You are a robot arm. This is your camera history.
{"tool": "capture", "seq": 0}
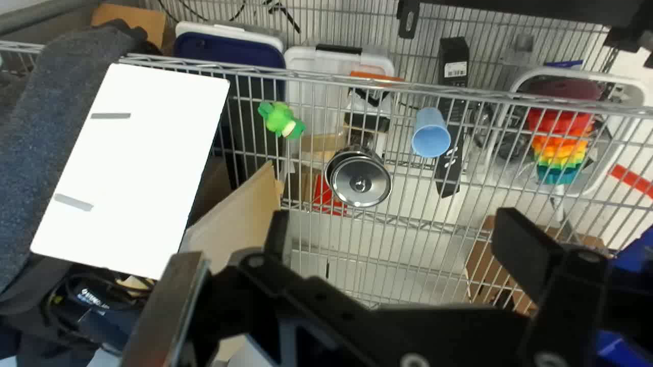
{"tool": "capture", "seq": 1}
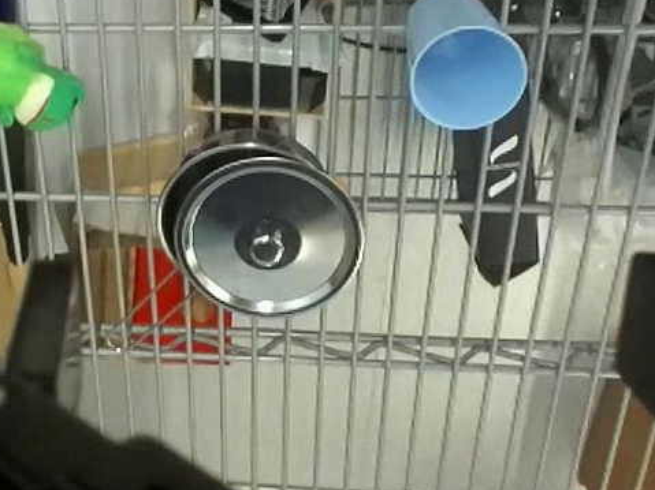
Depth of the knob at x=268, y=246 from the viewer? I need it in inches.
21.1
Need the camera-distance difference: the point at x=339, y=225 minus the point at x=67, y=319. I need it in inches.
15.9
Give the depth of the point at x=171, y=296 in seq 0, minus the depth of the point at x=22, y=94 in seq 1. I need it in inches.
-15.7
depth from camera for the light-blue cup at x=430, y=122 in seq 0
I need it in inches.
19.7
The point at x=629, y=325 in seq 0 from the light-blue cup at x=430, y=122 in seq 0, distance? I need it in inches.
16.1
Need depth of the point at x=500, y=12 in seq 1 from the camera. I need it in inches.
19.5
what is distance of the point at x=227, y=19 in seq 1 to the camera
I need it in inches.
35.0
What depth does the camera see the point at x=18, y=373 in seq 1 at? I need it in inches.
4.6
